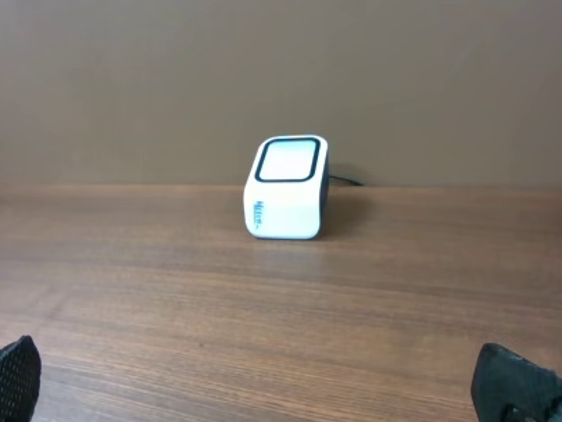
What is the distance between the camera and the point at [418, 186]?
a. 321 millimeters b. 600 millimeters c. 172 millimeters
b
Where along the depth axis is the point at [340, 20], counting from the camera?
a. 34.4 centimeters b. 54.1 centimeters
b
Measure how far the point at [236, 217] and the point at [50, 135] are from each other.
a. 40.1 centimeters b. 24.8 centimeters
a
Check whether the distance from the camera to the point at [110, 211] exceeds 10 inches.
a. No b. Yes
b
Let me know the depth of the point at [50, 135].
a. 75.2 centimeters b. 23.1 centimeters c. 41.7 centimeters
a
